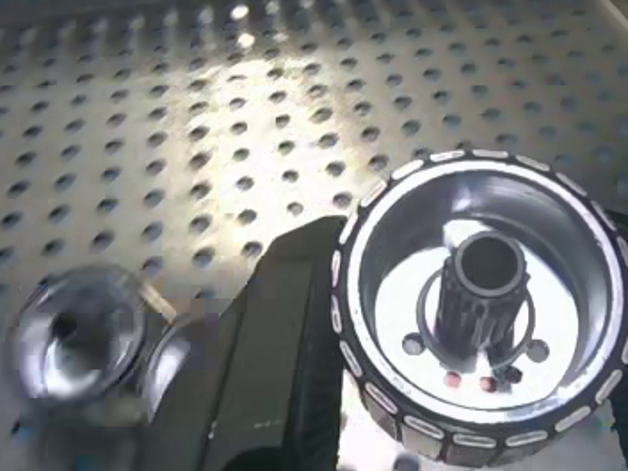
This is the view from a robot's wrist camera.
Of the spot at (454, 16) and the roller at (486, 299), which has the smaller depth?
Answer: the roller at (486, 299)
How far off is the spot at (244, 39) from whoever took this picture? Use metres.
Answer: roughly 0.307 m
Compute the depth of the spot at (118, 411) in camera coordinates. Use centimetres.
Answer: roughly 19.1 cm
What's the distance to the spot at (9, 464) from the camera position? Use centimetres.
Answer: roughly 19.0 cm
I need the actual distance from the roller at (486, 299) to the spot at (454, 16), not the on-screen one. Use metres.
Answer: roughly 0.256 m
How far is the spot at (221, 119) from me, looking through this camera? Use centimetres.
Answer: roughly 27.4 cm
